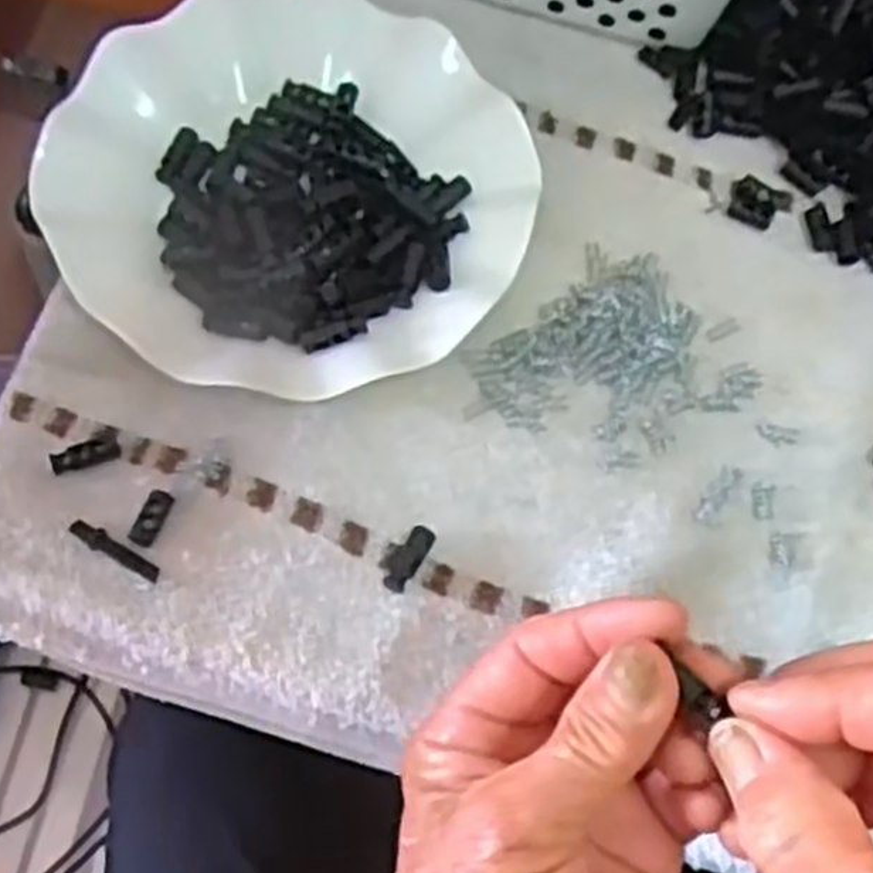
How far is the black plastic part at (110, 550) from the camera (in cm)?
38.6
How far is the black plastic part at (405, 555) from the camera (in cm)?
39.0
